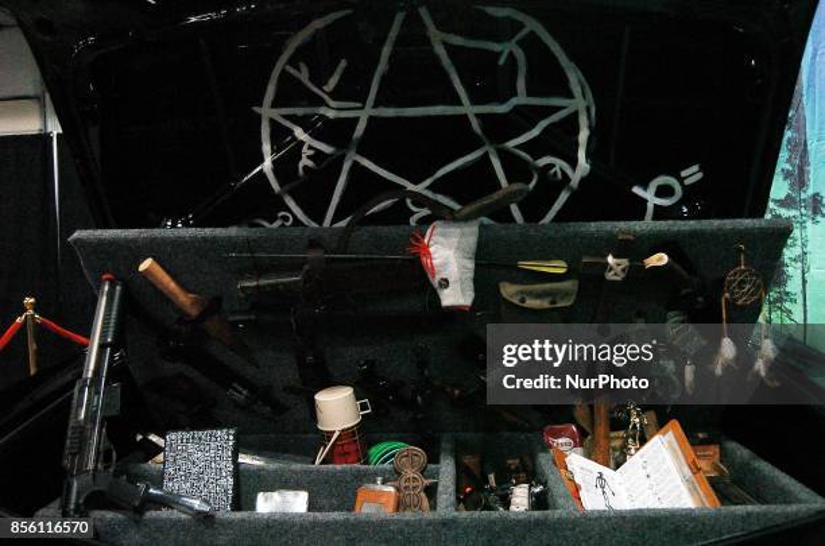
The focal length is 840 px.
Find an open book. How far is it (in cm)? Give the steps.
Pixel: (642, 477)
Edges: (566, 481), (701, 473)
Size in the image = sqrt((701 - 566)^2 + (481 - 473)^2) = 135 px
Physical size: about 26.8 cm
Distance from the camera = focal length * physical size / size in the image = 840 * 26.8 / 135 = 166.8 cm
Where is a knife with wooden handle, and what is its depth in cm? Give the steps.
Pixel: (194, 308)
Edges: (142, 262), (259, 366)
Size in the image = sqrt((259 - 142)^2 + (366 - 262)^2) = 157 px
Physical size: about 32.6 cm
Distance from the camera = focal length * physical size / size in the image = 840 * 32.6 / 157 = 174.4 cm
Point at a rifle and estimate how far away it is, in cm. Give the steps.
Pixel: (93, 425)
Edges: (101, 279), (112, 500)
Size in the image = sqrt((112 - 101)^2 + (500 - 279)^2) = 221 px
Physical size: about 41.7 cm
Distance from the camera = focal length * physical size / size in the image = 840 * 41.7 / 221 = 158.5 cm
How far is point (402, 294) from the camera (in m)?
1.733
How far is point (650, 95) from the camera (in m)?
1.624
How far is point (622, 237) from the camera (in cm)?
162.6
